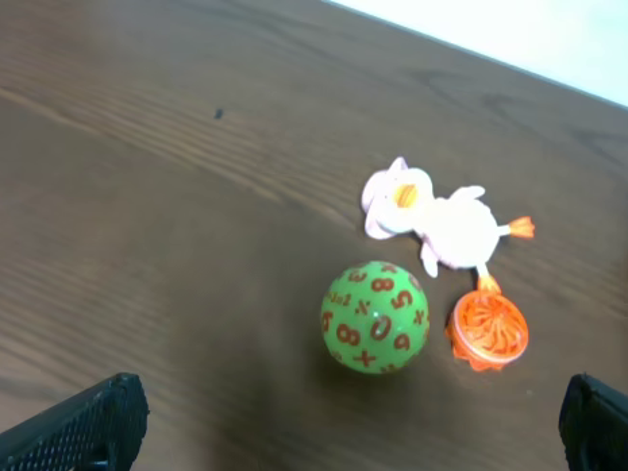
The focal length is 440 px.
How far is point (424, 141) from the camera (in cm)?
43.4
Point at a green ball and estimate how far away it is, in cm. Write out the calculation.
Location: (374, 304)
Endpoints: (375, 262), (375, 373)
Apparent size = 373 − 262 = 111 px
Real size ≈ 6.2 cm
Depth = focal length × real size ÷ apparent size = 440 × 6.2 ÷ 111 = 24.6 cm
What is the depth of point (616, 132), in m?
0.52
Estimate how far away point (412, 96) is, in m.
0.48
